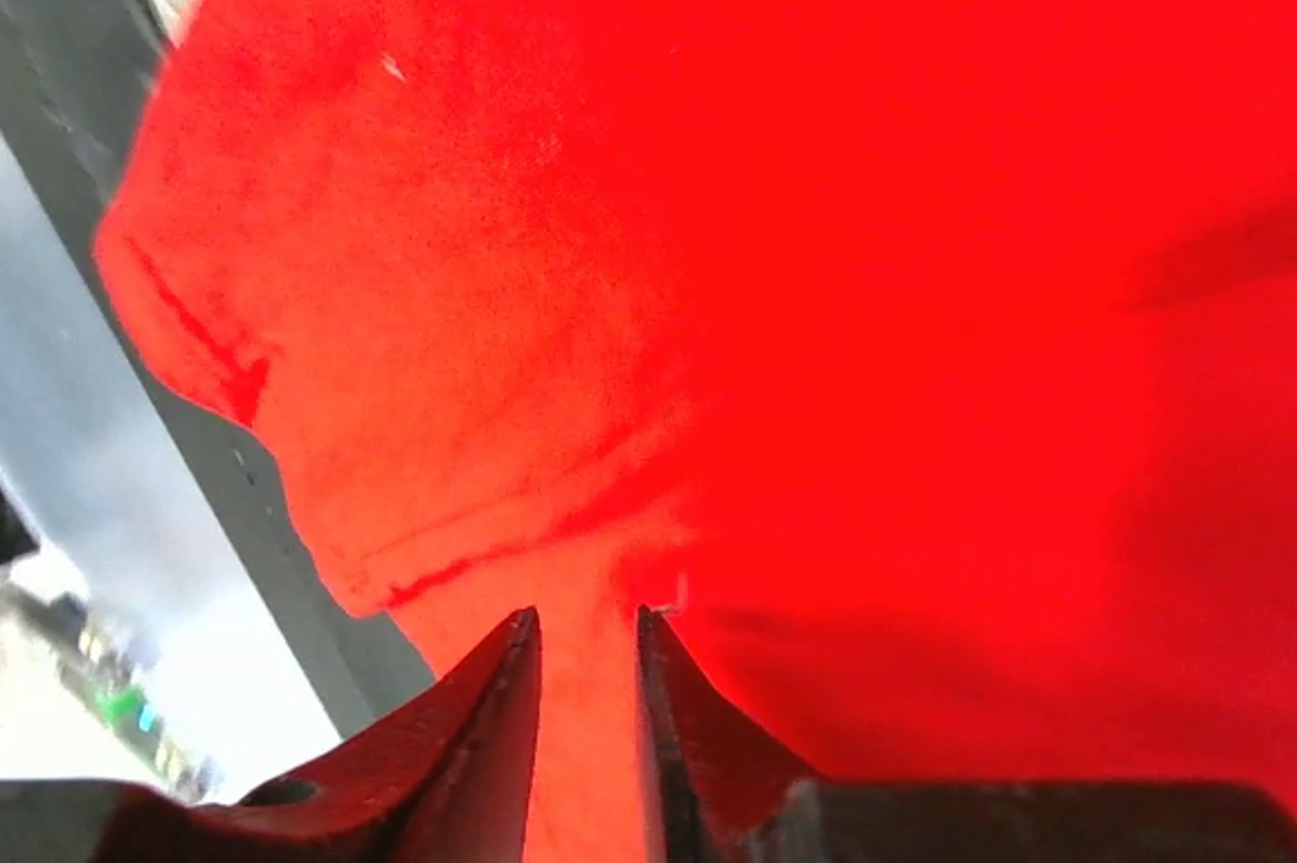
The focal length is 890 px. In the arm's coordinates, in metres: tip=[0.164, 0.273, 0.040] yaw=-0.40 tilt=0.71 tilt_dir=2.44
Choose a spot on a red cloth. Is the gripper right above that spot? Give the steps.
Red cloth: pixel (880, 320)
Spot straight below the gripper: (684, 549)
Gap right in the image ≈ 0.029 m
Gap up in the image ≈ 0.055 m
Image right, in the arm's axes = (cos(yaw), sin(yaw)) = (cos(-0.40), sin(-0.40)) = (0.921, -0.389)
Image up, in the arm's axes = (-sin(yaw), cos(yaw)) = (0.389, 0.921)
Move = gap right × image right + gap up × image up = 0.029 × (0.921, -0.389) + 0.055 × (0.389, 0.921) = (0.048, 0.039) m
New position = tip + move = (0.164, 0.273) + (0.048, 0.039) = (0.212, 0.312) m
Length of the move = √(0.048² + 0.039²) = 0.062 m
Lined up (within 0.02 m)? 0.062 ≥ 0.02, so no
